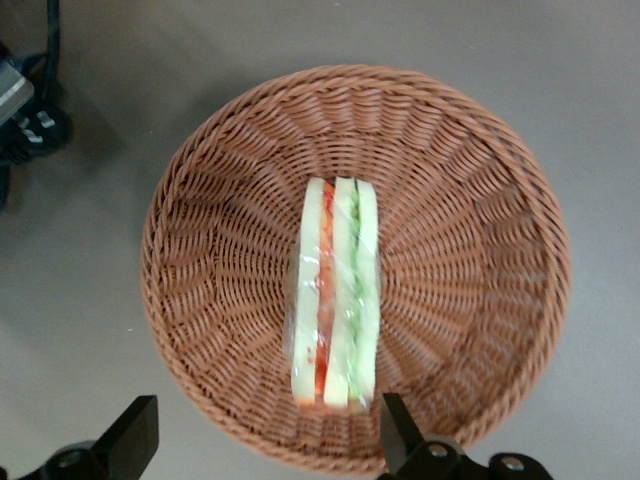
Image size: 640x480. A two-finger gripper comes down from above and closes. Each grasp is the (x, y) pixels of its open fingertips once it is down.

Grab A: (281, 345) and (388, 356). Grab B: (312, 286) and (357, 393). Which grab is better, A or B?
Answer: A

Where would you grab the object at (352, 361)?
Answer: [[266, 328], [406, 343]]

